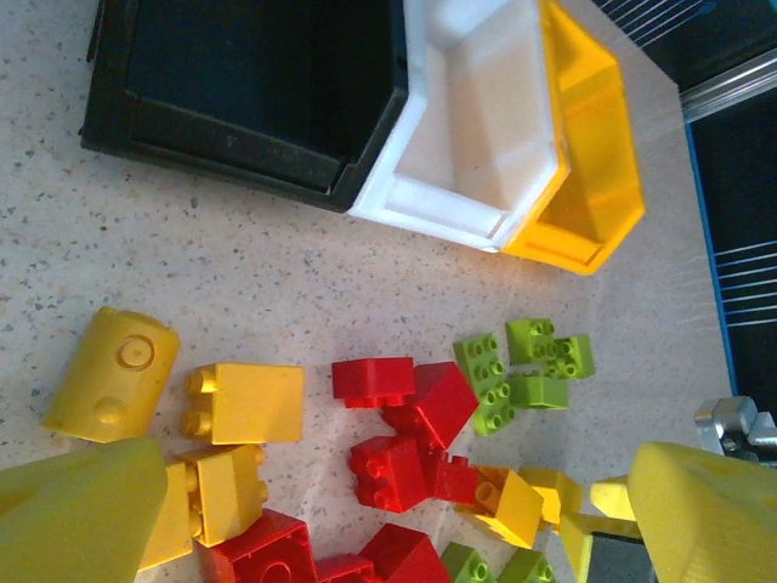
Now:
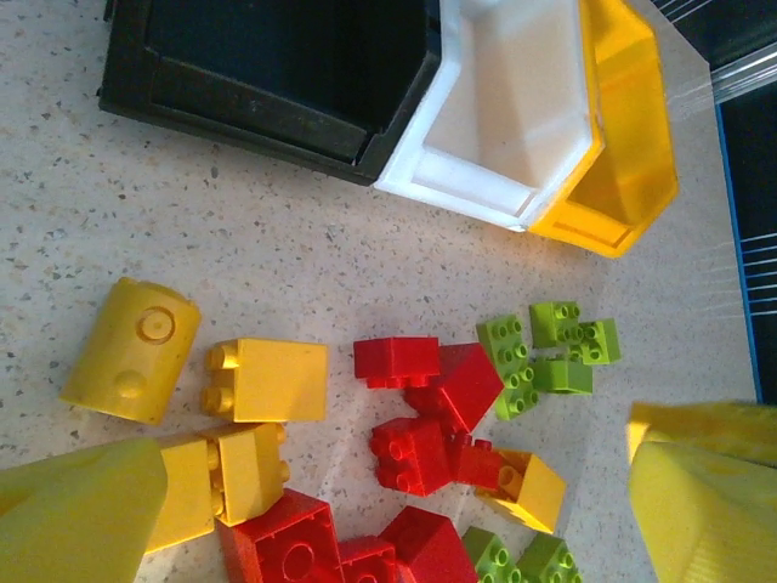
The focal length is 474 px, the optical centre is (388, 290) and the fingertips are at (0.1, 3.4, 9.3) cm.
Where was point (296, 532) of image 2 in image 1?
[273, 551]
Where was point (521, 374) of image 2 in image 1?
[497, 391]
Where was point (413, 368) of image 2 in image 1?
[389, 388]
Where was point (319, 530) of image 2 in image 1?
[296, 548]
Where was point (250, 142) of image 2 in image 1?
[228, 175]
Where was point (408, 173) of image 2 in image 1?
[381, 199]
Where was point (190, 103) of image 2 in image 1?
[169, 140]
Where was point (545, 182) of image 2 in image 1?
[516, 205]
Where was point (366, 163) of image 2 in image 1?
[339, 191]
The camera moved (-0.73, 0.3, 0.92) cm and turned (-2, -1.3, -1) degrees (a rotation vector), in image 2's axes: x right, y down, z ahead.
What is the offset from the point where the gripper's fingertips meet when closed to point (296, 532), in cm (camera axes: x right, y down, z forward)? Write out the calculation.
Match in image 1: (273, 551)
Lens distortion: small, but the parallax is too slight for a reliable depth
Depth by eye ≈ 17.3 cm
Right of the camera = (x - centre x) · depth / focal length = (296 - 388) · 17.3 / 474 = -3.4 cm
Down from the camera = (y - centre y) · depth / focal length = (532 - 290) · 17.3 / 474 = 8.8 cm
Offset = (right, down, depth) - fingertips = (-3.4, 8.8, 17.3) - (0.1, 3.4, 9.3) = (-3.5, 5.4, 8.0) cm
Between the fingers? no
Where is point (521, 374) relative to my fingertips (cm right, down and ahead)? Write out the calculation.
Match in image 1: (497, 391)
Lens distortion: small
Without the rotation = (497, 391) rotated by (2, 1.3, 1) degrees = (506, 376)
Parallax in x = 506 - 521 = -15 px
Pixels from centre = 506 - 388 = 118 px
Depth = (focal length · move right - pixels from centre · move ahead) / parallax = (474 · (-0.73) - 118 · 0.92) / (-15) = (-346.02 - 108.56) / (-15) = -454.58 / (-15) = 30.3 cm
Right of the camera = (x - centre x) · depth / focal length = (521 - 388) · 30.3 / 474 = 8.5 cm
Down from the camera = (y - centre y) · depth / focal length = (374 - 290) · 30.3 / 474 = 5.4 cm
Offset = (right, down, depth) - fingertips = (8.5, 5.4, 30.3) - (0.1, 3.4, 9.3) = (8.4, 2.0, 21.0) cm
Between the fingers? no
